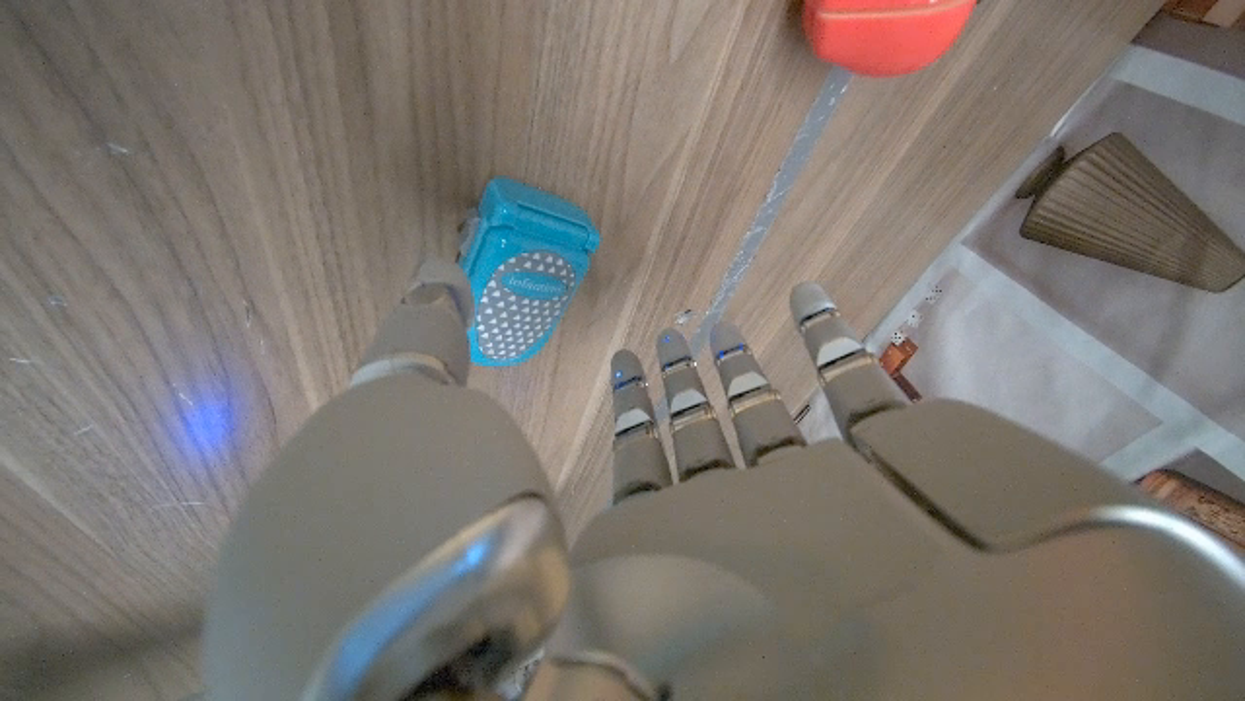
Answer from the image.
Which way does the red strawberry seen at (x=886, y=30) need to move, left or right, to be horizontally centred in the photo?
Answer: left
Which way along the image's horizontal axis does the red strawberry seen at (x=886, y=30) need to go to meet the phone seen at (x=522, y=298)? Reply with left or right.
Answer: left
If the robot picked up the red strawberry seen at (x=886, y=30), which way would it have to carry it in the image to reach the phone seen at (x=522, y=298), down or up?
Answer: down
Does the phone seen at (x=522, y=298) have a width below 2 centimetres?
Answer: nope
